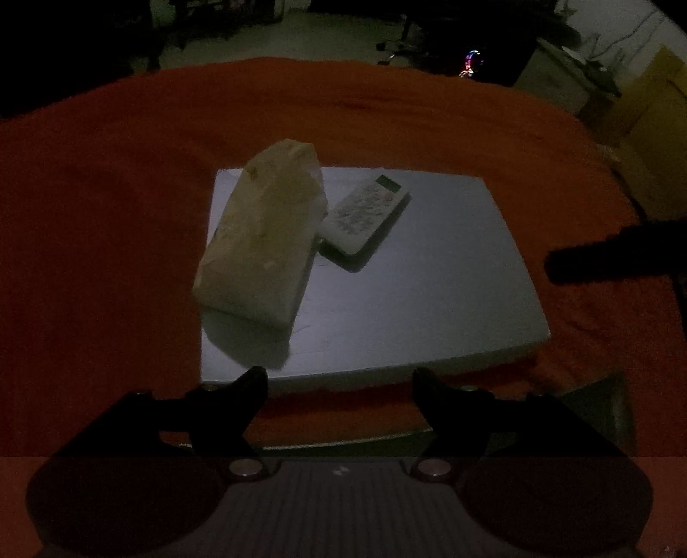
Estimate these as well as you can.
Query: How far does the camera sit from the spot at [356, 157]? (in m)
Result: Around 0.43 metres.
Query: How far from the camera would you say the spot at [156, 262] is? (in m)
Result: Around 0.32 metres.
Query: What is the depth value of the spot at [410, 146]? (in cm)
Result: Around 46 centimetres.
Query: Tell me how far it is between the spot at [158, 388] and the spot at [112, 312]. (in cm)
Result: Around 11 centimetres.
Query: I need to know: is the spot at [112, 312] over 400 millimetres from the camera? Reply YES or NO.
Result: NO.
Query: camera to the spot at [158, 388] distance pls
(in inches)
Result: Around 10 inches.
